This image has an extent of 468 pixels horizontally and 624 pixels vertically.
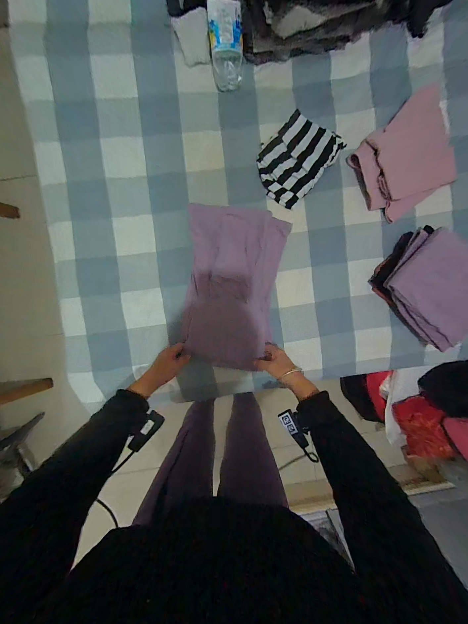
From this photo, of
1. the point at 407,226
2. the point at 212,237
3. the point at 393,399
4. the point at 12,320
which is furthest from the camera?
the point at 12,320

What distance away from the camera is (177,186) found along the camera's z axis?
54.8cm

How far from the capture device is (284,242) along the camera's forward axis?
55.1 cm

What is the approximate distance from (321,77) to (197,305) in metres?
0.681

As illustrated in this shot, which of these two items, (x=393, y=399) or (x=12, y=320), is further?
(x=12, y=320)

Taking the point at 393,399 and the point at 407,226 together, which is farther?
the point at 393,399

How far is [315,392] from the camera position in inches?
16.50

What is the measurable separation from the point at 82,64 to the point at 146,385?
834 millimetres

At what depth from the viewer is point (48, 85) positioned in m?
0.535

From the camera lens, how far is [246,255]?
530 millimetres

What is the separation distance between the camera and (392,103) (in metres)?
0.553

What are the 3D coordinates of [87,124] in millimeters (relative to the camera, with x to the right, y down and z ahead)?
(-397, -508, 568)

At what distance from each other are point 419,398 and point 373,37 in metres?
1.102

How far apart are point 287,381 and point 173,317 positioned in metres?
0.322

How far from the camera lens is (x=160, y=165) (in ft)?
1.770

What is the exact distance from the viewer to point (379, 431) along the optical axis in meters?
1.109

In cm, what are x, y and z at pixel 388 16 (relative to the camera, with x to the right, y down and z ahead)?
(39.2, -75.0, 53.0)

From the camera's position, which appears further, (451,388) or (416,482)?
(416,482)

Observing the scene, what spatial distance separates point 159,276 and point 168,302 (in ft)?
0.242

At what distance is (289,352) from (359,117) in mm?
685

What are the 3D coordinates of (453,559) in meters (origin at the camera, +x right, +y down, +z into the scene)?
(0.958, 1.079, 0.911)

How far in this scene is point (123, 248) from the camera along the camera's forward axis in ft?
1.783

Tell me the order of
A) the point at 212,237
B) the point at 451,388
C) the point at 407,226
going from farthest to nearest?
the point at 451,388, the point at 407,226, the point at 212,237
